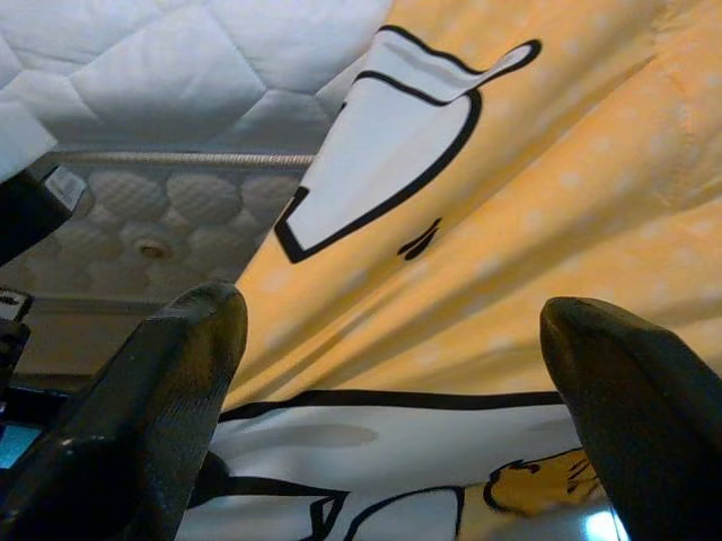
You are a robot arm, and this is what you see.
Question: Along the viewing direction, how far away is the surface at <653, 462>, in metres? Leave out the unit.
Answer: 0.068

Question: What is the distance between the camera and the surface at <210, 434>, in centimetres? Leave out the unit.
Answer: 8.7

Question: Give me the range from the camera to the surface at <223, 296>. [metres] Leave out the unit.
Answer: 0.094

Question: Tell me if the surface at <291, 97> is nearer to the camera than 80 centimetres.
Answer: Yep

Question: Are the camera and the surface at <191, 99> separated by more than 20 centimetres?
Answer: Yep

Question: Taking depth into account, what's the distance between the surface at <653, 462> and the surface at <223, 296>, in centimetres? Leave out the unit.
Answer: 8.1

